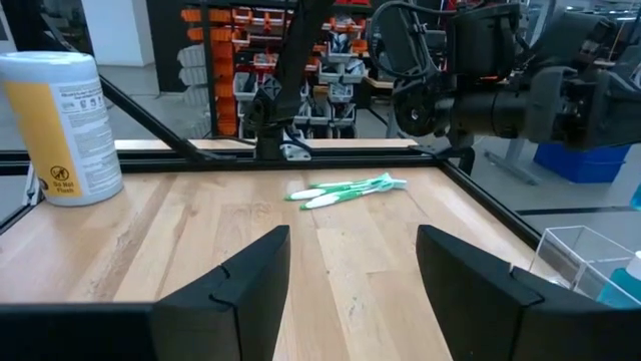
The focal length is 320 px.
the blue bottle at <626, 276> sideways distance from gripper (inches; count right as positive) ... 10.7
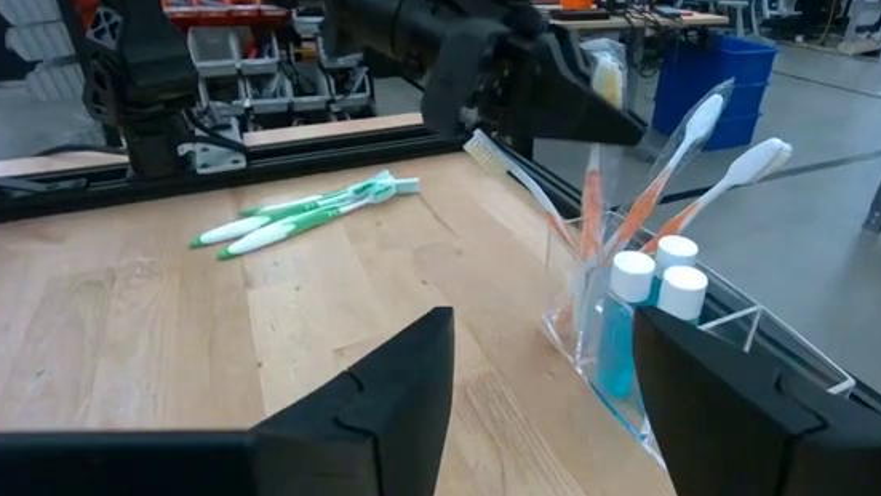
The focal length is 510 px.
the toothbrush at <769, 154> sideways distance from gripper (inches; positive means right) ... 5.1
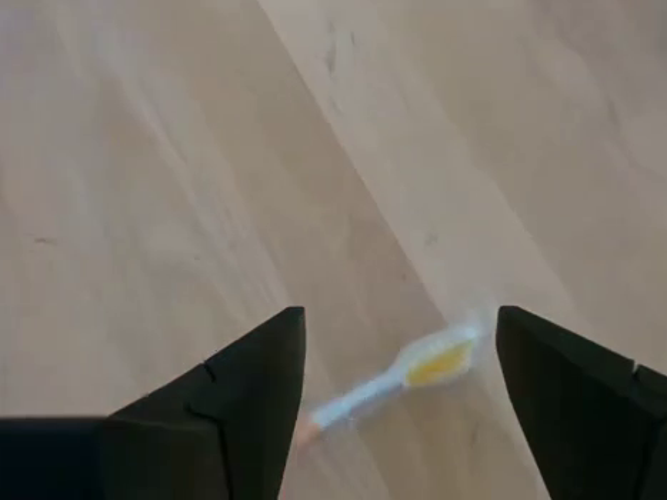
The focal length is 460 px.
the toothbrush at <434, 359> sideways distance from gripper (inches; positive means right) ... 0.7
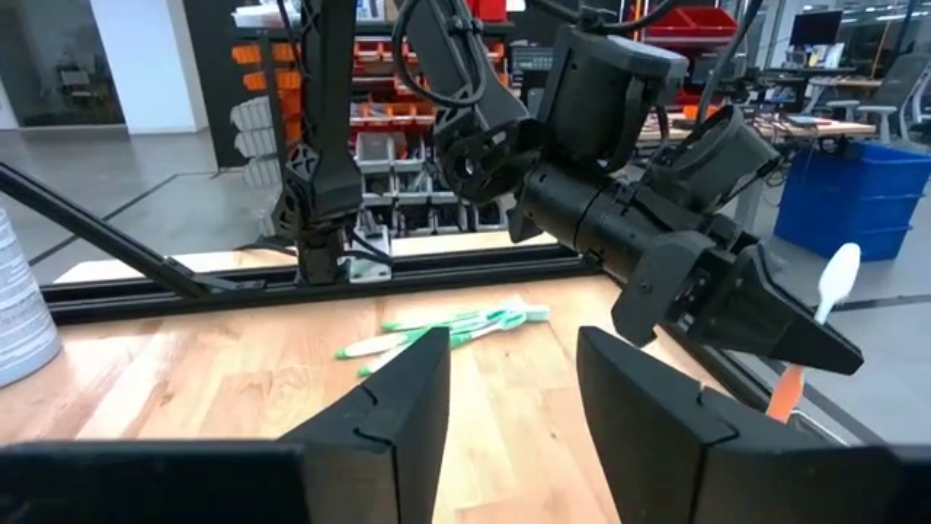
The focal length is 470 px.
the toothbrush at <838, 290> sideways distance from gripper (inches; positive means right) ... 6.5
